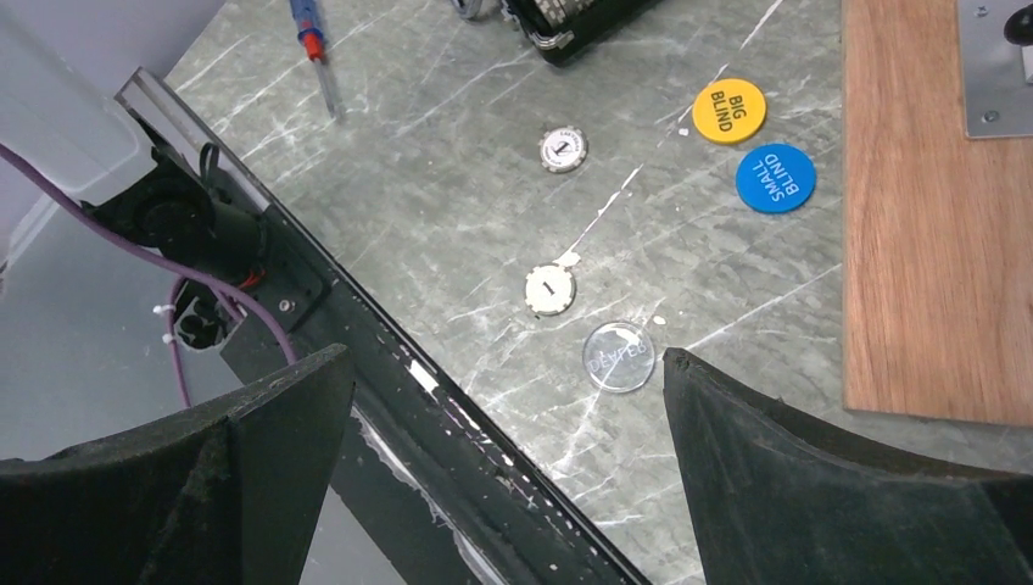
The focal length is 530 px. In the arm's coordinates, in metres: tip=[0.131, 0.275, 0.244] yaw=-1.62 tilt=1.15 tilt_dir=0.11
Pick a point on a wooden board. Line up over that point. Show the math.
Wooden board: pixel (937, 273)
Where the gripper would land: (631, 397)
Offset right in the image ≈ 0.187 m
Offset up in the image ≈ 0.068 m
Image right, in the arm's axes = (cos(yaw), sin(yaw)) = (cos(-1.62), sin(-1.62)) = (-0.049, -0.999)
Image up, in the arm's axes = (-sin(yaw), cos(yaw)) = (0.999, -0.049)
Move = offset right * image right + offset up * image up = 0.187 * (-0.049, -0.999) + 0.068 * (0.999, -0.049) = (0.059, -0.190) m
Target = tip + move = (0.131, 0.275) + (0.059, -0.190) = (0.190, 0.085) m
Distance to move = sqrt(0.059^2 + (-0.190)^2) = 0.199 m
Lined up before moving (within 0.02 m)? 0.199 >= 0.02, so no
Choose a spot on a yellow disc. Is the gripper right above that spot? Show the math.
Yellow disc: pixel (730, 109)
Where the gripper would land: (631, 397)
Offset right in the image ≈ 0.082 m
Offset up in the image ≈ 0.202 m
Image right, in the arm's axes = (cos(yaw), sin(yaw)) = (cos(-1.62), sin(-1.62)) = (-0.049, -0.999)
Image up, in the arm's axes = (-sin(yaw), cos(yaw)) = (0.999, -0.049)
Move = offset right * image right + offset up * image up = 0.082 * (-0.049, -0.999) + 0.202 * (0.999, -0.049) = (0.198, -0.092) m
Target = tip + move = (0.131, 0.275) + (0.198, -0.092) = (0.329, 0.183) m
Distance to move = sqrt(0.198^2 + (-0.092)^2) = 0.218 m
Lined up (within 0.02 m)? 0.218 >= 0.02, so no
